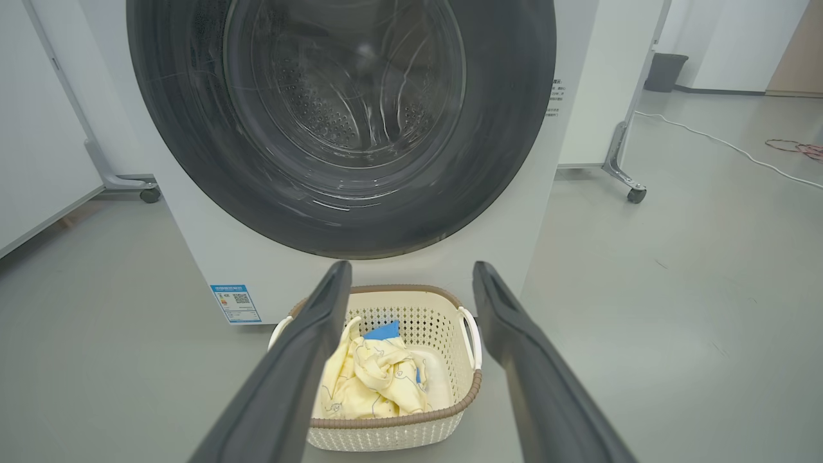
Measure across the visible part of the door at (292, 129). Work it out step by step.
Physical size ≈ 45.9 cm
Endpoints: (158, 129), (539, 129)
Size in the image = 539 - 158 = 381 px
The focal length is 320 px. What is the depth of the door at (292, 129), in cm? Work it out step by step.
Depth = focal length · physical size / size in the image = 320 · 45.9 / 381 = 38.6 cm
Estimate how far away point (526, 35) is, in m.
0.327
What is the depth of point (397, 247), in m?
0.478
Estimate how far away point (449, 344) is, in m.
0.551
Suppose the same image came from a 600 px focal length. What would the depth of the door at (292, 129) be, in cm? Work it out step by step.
Depth = focal length · physical size / size in the image = 600 · 45.9 / 381 = 72.3 cm
